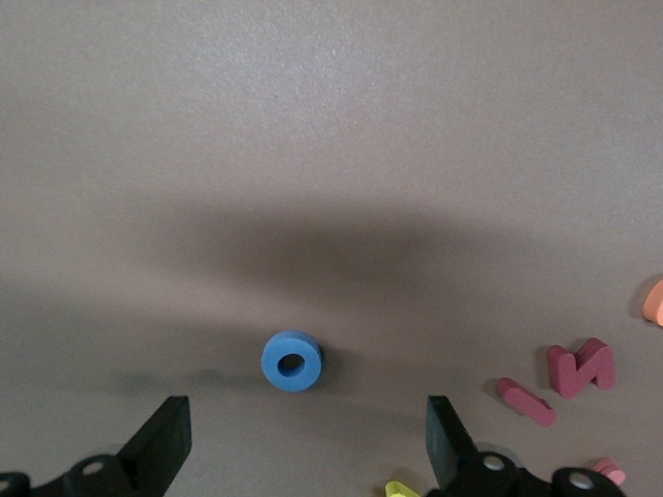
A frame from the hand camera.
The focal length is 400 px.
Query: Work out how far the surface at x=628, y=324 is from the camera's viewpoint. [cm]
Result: 17.8
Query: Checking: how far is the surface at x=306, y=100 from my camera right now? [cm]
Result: 15.0
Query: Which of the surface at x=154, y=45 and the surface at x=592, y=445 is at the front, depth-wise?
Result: surface at x=154, y=45
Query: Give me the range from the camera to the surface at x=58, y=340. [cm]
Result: 16.9
